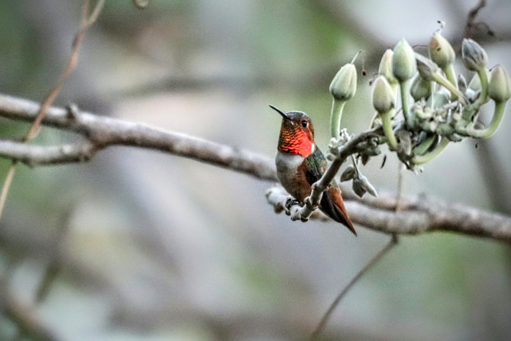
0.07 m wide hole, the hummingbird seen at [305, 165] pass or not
Yes.
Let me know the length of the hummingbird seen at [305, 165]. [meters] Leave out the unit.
0.092
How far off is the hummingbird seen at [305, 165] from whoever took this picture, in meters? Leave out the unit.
0.519
